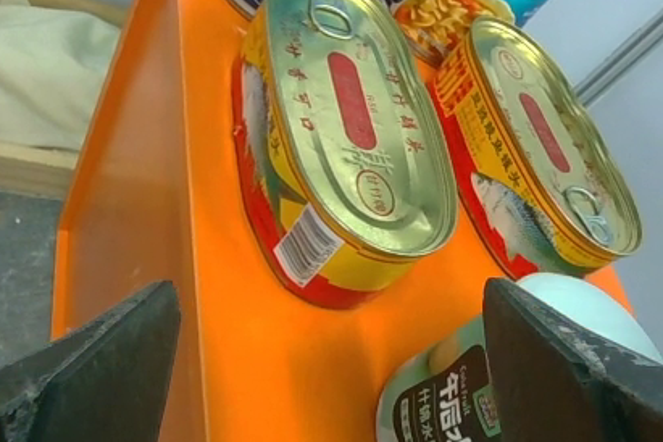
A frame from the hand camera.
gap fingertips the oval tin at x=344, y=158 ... 79 mm
